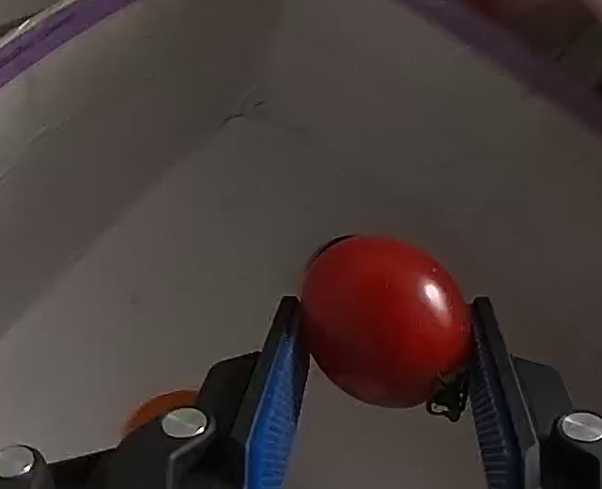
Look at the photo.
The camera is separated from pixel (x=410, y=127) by 24.8 centimetres.
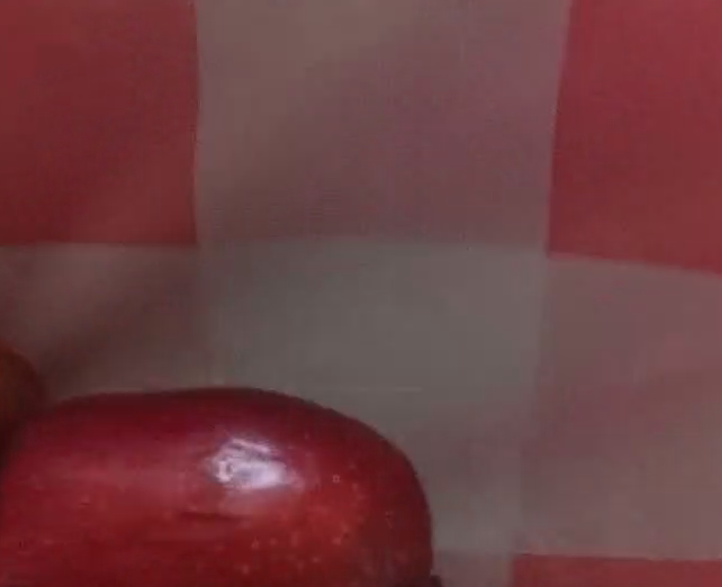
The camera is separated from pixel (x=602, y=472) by 11.3 centimetres.
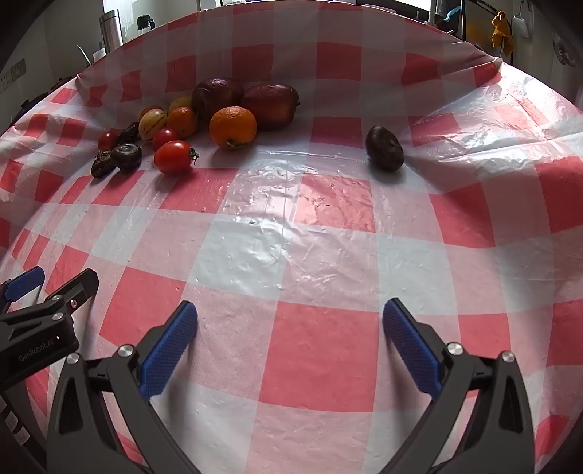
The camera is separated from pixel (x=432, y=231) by 14.4 centimetres.
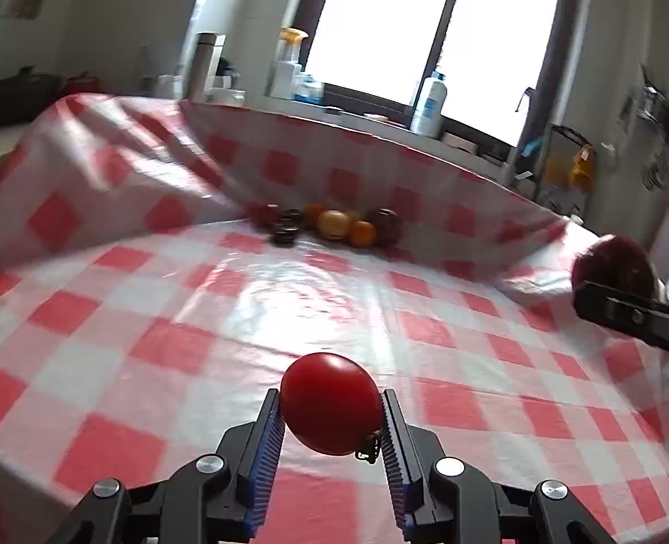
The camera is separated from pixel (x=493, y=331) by 40.3 centimetres.
